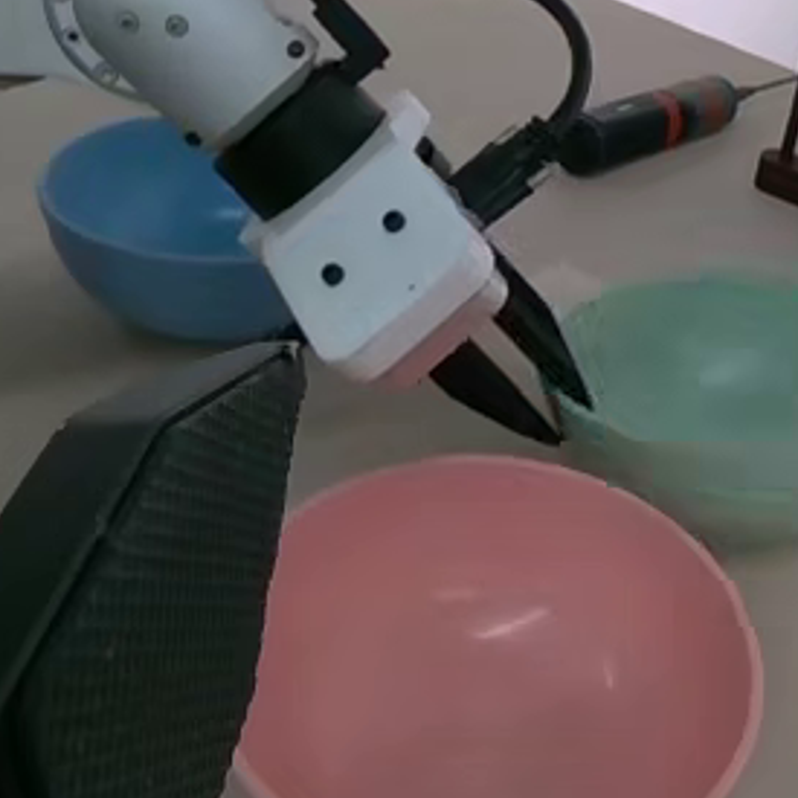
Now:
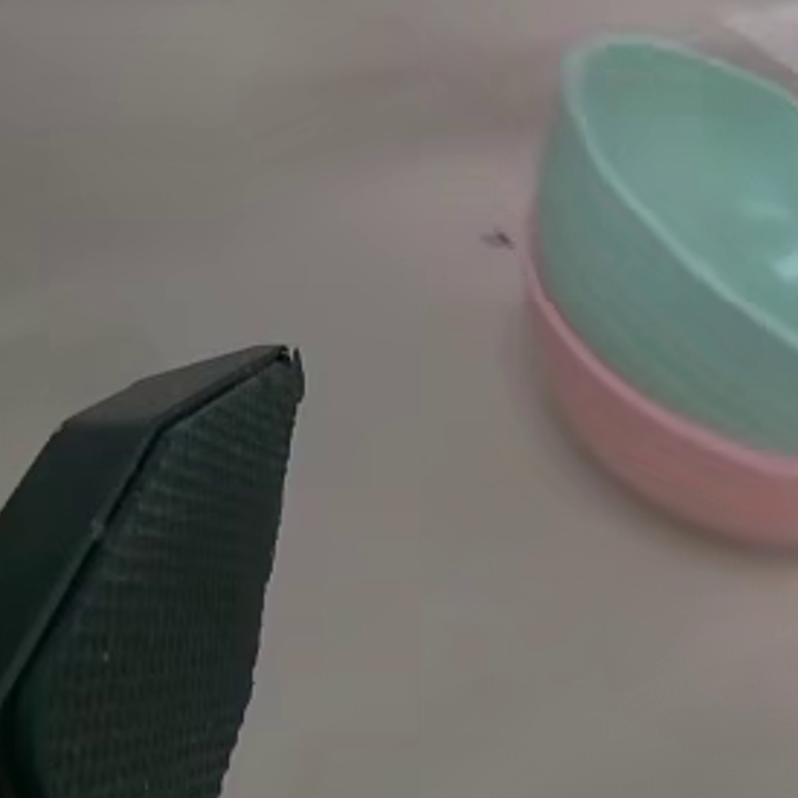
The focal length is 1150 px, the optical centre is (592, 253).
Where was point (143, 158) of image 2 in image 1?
out of view
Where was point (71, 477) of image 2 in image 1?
on the gripper
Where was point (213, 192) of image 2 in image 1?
out of view
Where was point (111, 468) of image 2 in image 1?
on the gripper
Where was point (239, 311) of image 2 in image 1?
out of view
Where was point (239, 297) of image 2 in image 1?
out of view
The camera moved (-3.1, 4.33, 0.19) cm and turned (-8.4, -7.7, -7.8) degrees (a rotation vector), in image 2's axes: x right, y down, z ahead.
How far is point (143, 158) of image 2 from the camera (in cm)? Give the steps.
Match in image 1: out of view, so can't triangulate
Depth by eye: about 33.6 cm
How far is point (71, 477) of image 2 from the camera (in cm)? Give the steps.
Match in image 1: it moves with the camera, so can't triangulate
Depth by eye: about 7.0 cm
